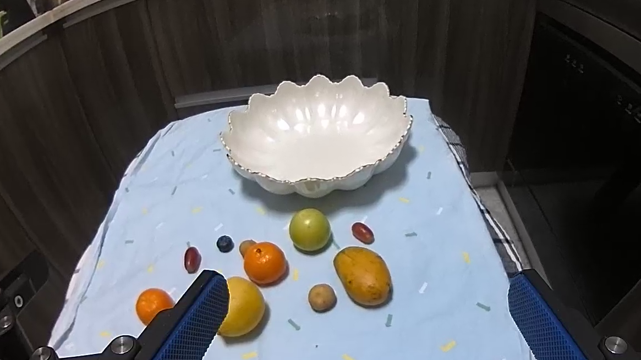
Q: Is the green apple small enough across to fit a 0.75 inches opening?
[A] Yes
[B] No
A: B
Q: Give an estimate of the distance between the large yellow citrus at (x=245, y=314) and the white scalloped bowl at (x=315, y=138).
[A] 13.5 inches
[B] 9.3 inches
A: A
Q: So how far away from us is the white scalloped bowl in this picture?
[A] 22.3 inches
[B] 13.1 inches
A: A
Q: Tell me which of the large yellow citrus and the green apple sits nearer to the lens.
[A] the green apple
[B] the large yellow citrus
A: B
